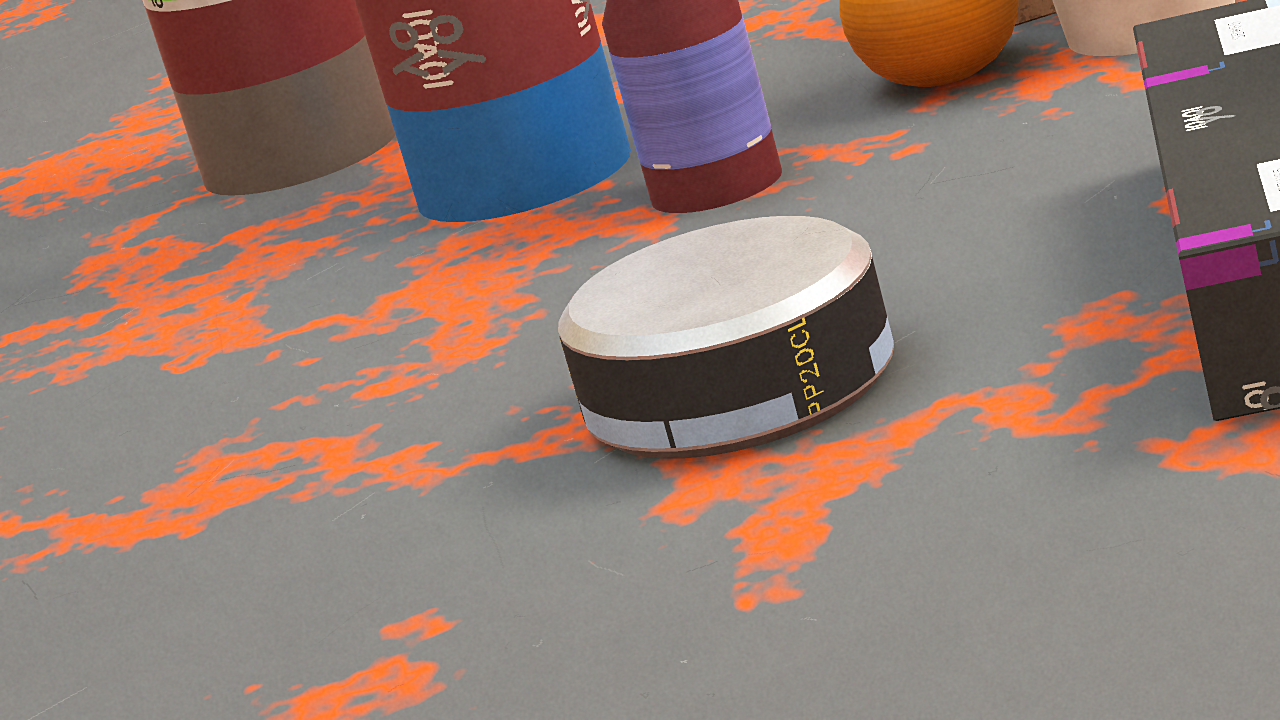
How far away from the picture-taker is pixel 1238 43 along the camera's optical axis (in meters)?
0.836

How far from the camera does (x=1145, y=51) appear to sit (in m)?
0.851

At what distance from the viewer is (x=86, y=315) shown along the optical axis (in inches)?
40.74

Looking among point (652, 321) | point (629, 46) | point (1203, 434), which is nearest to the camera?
point (1203, 434)

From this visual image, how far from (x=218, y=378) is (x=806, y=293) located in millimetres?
241

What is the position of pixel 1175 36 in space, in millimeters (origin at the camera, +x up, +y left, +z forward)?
(91, -151, 857)

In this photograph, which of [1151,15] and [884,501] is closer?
[884,501]

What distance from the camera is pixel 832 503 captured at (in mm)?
732

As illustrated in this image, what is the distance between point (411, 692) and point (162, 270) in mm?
396

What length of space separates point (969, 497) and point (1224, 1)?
34.3 centimetres

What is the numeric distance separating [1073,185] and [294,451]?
24.1 centimetres

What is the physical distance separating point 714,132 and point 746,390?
204 mm

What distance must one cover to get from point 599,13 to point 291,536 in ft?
1.566

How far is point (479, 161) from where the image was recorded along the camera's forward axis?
3.308 ft

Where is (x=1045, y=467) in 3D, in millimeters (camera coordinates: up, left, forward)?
(-25, -96, 719)

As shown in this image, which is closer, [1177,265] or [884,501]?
[884,501]

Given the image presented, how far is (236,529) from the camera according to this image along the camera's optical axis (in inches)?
32.19

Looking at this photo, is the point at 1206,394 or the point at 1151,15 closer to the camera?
the point at 1206,394

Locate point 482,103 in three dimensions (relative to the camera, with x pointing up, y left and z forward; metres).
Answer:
(0.084, 0.052, 1.000)

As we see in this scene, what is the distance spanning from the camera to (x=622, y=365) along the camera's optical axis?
2.538ft

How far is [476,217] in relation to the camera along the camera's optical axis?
101.8 cm

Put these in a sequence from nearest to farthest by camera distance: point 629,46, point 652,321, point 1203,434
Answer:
point 1203,434 → point 652,321 → point 629,46

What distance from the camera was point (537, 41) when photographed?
999 mm
